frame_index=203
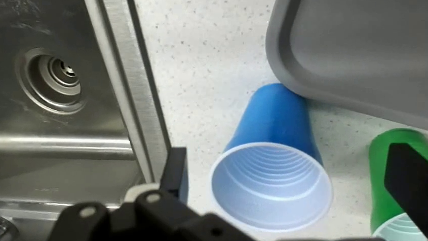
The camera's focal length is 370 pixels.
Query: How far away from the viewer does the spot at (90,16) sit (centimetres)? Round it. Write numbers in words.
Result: thirty-five centimetres
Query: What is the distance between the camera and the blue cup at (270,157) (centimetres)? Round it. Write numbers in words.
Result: thirty-three centimetres
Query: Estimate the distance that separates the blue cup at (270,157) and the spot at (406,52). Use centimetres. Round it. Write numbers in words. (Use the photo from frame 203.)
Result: fifteen centimetres
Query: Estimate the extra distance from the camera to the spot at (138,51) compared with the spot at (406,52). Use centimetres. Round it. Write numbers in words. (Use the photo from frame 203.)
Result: five centimetres
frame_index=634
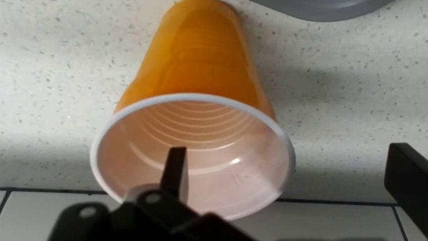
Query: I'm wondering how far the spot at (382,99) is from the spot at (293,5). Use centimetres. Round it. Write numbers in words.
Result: twelve centimetres
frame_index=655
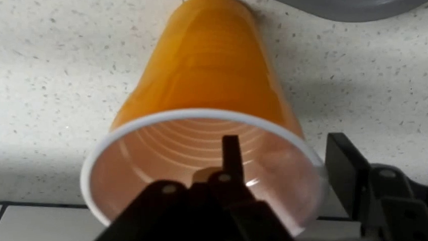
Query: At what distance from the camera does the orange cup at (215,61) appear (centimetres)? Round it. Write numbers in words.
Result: fourteen centimetres
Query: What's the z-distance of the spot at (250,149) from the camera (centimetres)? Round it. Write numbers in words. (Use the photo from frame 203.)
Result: thirty-three centimetres
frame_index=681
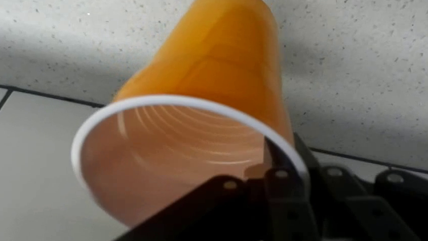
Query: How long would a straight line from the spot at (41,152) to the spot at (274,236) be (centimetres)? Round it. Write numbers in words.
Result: thirty centimetres
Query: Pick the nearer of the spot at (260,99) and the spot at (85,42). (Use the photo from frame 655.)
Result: the spot at (260,99)
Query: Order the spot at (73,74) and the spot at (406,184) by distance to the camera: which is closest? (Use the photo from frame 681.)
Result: the spot at (406,184)
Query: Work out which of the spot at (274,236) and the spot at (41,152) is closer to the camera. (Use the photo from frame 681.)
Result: the spot at (274,236)
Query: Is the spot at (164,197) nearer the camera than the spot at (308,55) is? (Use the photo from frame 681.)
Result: yes
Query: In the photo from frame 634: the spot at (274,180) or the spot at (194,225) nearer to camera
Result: the spot at (194,225)
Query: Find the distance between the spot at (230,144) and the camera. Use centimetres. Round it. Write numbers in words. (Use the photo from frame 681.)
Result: twenty-one centimetres
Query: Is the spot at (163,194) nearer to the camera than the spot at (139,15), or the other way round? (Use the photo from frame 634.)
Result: the spot at (163,194)
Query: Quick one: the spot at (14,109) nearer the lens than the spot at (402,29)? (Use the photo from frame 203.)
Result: no
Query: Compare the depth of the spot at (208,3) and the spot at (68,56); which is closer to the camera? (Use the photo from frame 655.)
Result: the spot at (208,3)
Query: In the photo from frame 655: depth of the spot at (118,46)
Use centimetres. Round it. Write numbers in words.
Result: twenty-three centimetres
